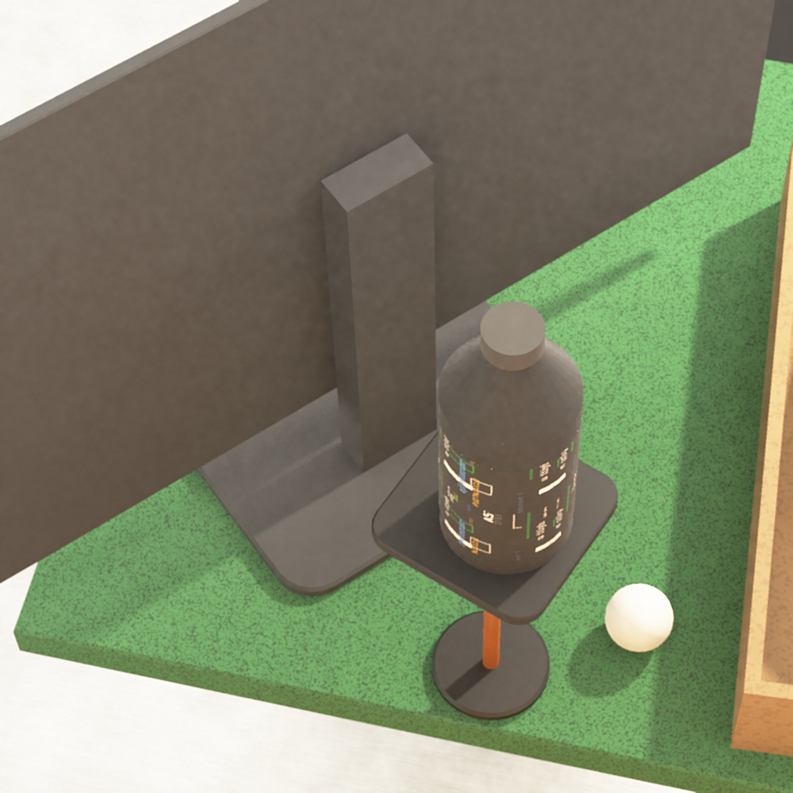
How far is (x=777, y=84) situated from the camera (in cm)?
163.2

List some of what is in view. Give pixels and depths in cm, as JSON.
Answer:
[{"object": "monitor", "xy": [318, 242], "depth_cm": 129.0}, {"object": "bottle", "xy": [508, 443], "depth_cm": 111.2}]

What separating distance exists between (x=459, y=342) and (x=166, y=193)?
1.237ft

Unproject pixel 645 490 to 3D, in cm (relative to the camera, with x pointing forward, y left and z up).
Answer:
(146.3, -15.4, -5.8)

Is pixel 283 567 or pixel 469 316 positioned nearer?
pixel 283 567

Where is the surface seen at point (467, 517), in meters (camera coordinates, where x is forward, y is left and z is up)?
(1.181, -0.035, -0.060)

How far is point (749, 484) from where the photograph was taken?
146.4cm

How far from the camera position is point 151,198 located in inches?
46.07

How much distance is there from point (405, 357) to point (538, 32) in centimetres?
22.0

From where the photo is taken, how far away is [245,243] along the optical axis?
1248 mm

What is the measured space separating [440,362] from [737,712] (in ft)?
1.010

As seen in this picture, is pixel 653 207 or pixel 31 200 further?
pixel 653 207

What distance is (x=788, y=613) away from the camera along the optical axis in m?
1.412

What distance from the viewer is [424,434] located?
1.473m

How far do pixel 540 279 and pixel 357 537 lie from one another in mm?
229

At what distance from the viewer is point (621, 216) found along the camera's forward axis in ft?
4.845

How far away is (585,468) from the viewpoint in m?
1.251

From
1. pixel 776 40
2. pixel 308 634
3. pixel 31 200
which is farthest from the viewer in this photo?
pixel 776 40
